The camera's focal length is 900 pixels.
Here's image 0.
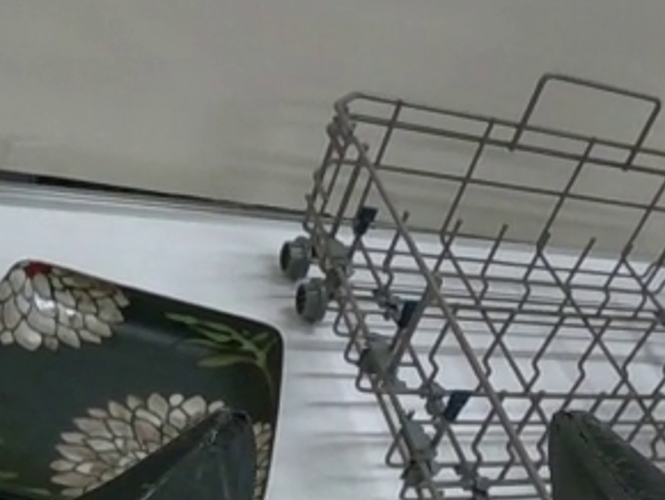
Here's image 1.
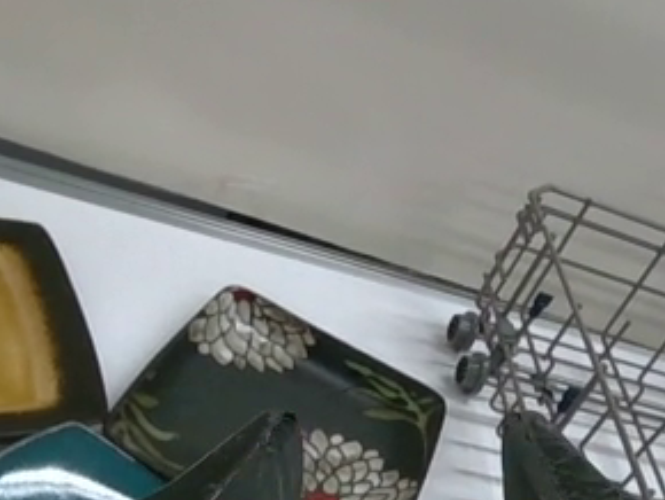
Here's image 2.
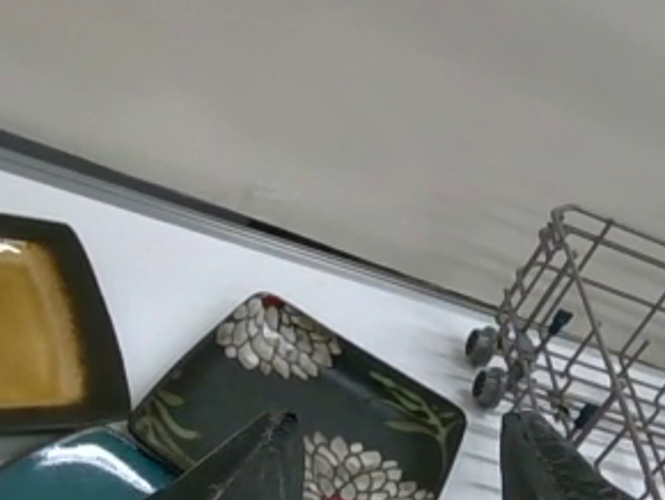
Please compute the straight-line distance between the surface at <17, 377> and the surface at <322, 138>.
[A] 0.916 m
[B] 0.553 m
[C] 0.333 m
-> [C] 0.333 m
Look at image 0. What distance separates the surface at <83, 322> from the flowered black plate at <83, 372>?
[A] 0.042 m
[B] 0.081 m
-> [A] 0.042 m
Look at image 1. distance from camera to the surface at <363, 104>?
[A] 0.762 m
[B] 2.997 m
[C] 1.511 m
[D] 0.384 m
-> [A] 0.762 m
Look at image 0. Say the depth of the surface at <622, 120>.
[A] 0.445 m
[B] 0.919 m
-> [B] 0.919 m
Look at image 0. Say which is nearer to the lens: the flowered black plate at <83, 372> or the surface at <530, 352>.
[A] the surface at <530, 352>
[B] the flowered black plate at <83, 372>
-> [B] the flowered black plate at <83, 372>
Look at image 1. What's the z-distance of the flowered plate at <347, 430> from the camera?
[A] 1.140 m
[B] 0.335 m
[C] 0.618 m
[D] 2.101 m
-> [C] 0.618 m
